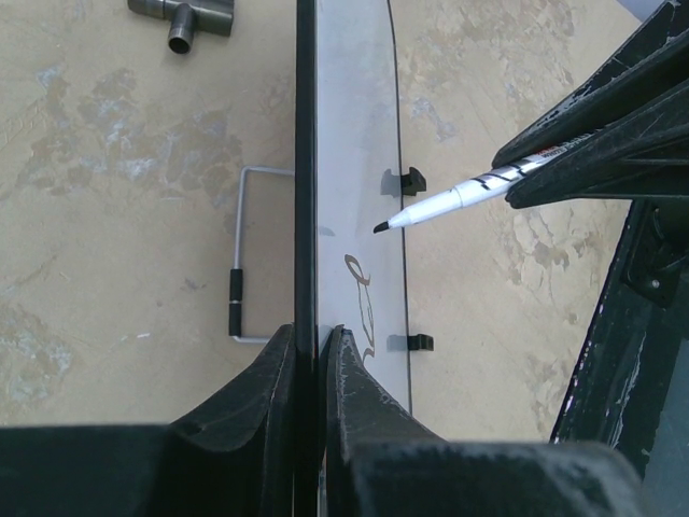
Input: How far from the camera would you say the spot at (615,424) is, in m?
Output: The spot at (615,424) sits about 0.477 meters away.
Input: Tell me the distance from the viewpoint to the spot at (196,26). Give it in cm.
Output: Looks like 40.9 centimeters.
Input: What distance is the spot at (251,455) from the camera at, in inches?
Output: I'd estimate 2.6 inches.
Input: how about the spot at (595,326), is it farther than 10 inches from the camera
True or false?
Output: True
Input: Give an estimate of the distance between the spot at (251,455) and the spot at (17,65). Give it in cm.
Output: 43.2 centimeters or so.
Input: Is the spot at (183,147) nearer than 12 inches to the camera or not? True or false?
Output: False
